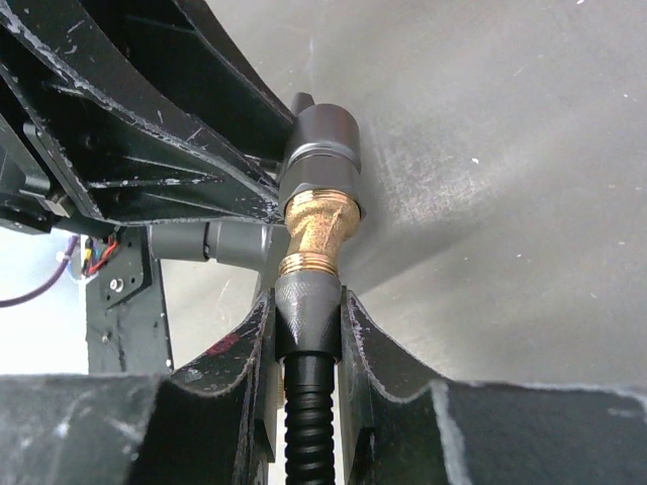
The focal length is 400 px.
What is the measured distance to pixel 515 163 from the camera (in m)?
0.225

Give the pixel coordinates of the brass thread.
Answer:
(318, 232)

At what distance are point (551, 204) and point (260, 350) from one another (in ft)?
0.613

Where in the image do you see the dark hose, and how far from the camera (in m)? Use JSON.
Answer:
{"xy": [308, 424], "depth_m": 0.103}

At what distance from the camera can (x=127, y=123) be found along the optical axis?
13.1cm

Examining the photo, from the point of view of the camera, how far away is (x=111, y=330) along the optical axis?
388 mm

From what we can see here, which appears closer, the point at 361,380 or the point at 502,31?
the point at 361,380

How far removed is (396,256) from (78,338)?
36.8 centimetres

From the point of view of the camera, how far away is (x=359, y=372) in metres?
0.078

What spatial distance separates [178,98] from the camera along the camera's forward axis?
0.549ft

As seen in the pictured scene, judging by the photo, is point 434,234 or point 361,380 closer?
point 361,380

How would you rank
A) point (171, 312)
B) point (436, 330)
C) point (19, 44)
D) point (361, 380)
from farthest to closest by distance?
point (171, 312)
point (436, 330)
point (19, 44)
point (361, 380)

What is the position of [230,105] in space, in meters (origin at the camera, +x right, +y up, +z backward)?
(-0.039, 0.059, -0.166)

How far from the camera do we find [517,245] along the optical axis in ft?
0.705

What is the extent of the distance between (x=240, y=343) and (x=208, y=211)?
0.084 metres

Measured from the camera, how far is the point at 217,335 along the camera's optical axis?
31.9 cm

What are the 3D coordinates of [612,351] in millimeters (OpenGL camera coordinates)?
(134, -49, -182)

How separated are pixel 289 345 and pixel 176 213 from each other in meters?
0.083

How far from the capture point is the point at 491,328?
0.212 meters
